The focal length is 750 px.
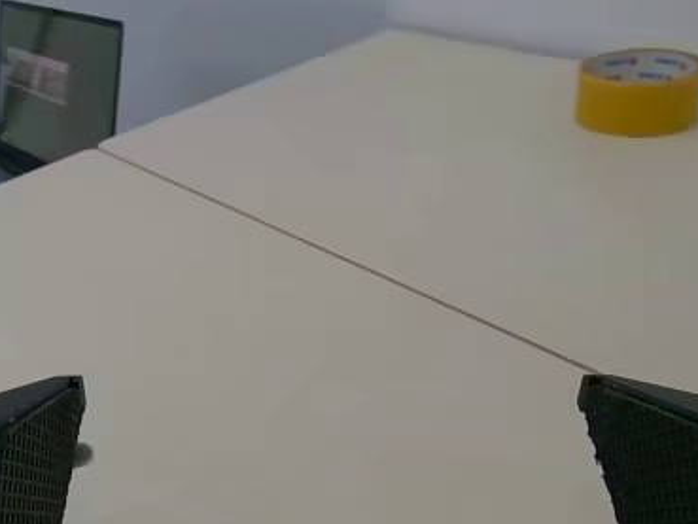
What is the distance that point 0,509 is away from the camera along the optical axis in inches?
2.65

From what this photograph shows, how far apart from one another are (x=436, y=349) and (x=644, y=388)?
277 millimetres

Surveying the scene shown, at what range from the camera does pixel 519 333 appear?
37.8 centimetres

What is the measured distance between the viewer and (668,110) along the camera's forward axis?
0.561 meters

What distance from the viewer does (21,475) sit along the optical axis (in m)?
0.074

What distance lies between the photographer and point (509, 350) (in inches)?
14.43

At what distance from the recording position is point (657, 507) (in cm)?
8.7

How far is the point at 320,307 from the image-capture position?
0.411m

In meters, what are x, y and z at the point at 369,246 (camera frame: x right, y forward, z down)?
(0.011, 0.463, -0.008)

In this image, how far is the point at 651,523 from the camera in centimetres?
8.8

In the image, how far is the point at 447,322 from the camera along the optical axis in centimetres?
39.0

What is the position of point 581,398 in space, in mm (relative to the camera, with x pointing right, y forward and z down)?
(33, 109, 19)

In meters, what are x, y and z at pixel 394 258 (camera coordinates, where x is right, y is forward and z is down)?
(0.025, 0.450, -0.001)
